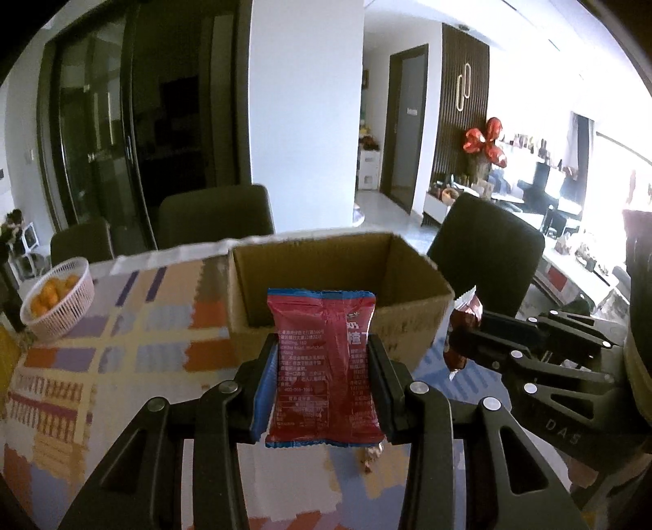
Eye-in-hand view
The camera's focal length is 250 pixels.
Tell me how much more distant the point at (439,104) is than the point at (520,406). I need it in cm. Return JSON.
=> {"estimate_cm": 176.8}
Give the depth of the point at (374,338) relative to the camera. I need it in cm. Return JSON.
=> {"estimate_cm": 11.4}
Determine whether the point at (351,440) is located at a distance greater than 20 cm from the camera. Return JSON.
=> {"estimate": false}
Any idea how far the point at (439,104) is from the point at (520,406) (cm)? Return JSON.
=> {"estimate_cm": 270.8}
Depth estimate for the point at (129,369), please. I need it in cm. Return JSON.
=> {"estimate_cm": 29.9}
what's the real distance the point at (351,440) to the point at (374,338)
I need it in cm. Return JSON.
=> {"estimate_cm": 5.0}
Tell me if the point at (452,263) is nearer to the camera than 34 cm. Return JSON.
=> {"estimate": false}
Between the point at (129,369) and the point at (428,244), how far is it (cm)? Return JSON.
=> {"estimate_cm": 242.0}
